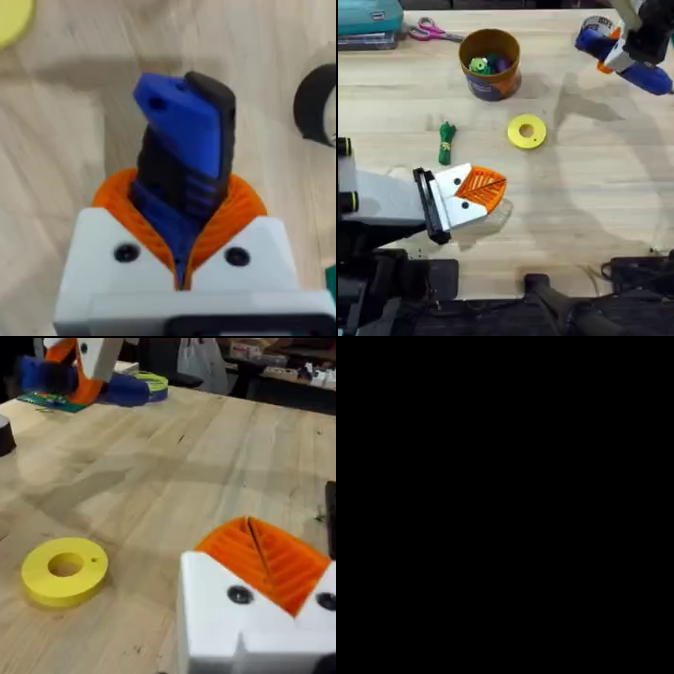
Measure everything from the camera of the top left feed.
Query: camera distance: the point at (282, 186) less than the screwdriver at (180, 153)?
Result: no
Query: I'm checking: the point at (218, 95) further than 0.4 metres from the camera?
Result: no
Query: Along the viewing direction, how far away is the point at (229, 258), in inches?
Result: 5.1 inches
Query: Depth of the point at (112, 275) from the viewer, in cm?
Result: 12.3 centimetres
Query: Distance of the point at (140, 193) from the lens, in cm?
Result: 17.3 centimetres
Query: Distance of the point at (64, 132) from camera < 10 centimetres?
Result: no
